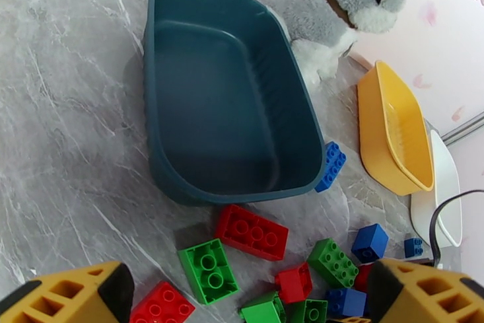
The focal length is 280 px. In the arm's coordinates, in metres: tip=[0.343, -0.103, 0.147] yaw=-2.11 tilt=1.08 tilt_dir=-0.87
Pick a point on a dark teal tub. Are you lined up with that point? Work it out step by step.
Dark teal tub: pixel (150, 69)
Going straight down, the gripper lands at: (162, 276)
Error right in the picture ≈ -0.045 m
Error up in the picture ≈ 0.141 m
Picture right, in the arm's axes = (cos(yaw), sin(yaw)) = (cos(-2.11), sin(-2.11)) = (-0.513, -0.858)
Picture up, in the arm's axes = (-sin(yaw), cos(yaw)) = (0.858, -0.513)
Move = error right × picture right + error up × picture up = -0.045 × (-0.513, -0.858) + 0.141 × (0.858, -0.513) = (0.144, -0.034) m
Target = tip + move = (0.343, -0.103) + (0.144, -0.034) = (0.487, -0.137) m
Distance to move = √(0.144² + (-0.034)²) = 0.148 m
Lined up (within 0.02 m)? 0.148 ≥ 0.02, so no
